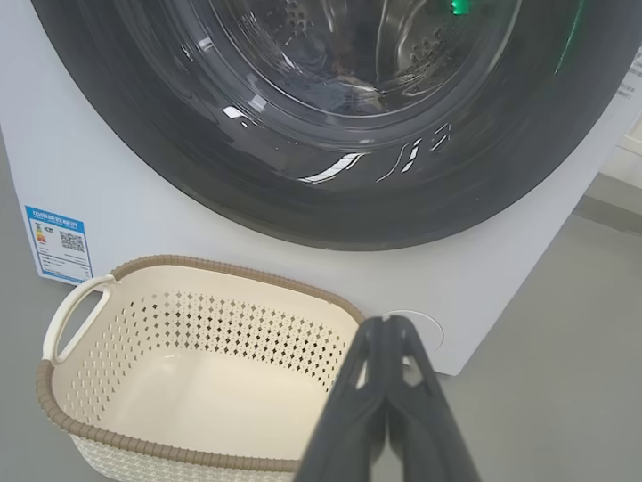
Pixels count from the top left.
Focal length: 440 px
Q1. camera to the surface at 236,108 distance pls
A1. 42 centimetres

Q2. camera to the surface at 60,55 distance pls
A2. 38 centimetres

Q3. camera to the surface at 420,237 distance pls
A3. 41 centimetres

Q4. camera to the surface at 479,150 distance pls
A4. 36 centimetres

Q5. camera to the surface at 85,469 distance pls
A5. 45 centimetres

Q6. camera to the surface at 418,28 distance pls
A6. 36 centimetres

